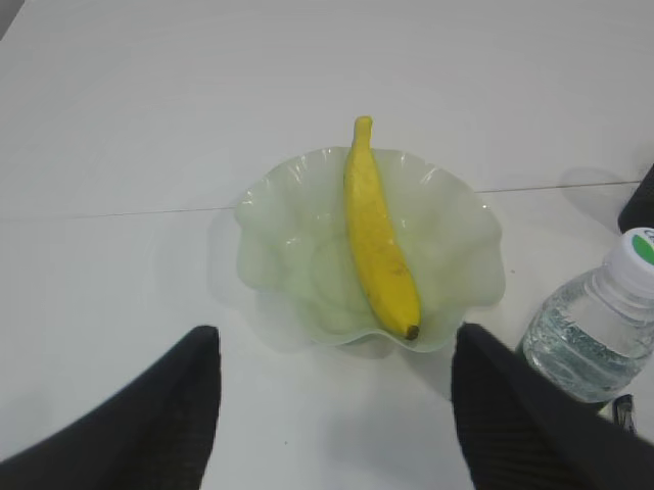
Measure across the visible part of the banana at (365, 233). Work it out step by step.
Real size ≈ 4.1 cm
Endpoints: (348, 238), (394, 226)
Size in the image = √((394 - 348)² + (238 - 226)²) = 48 px
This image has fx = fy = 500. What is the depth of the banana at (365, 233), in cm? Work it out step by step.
Distance = focal length × real size / size in the image = 500 × 4.1 / 48 = 42.7 cm
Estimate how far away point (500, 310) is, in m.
0.426
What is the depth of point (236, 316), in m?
0.404
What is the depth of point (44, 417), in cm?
34.1
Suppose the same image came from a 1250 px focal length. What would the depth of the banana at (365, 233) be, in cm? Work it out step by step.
Distance = focal length × real size / size in the image = 1250 × 4.1 / 48 = 106.8 cm
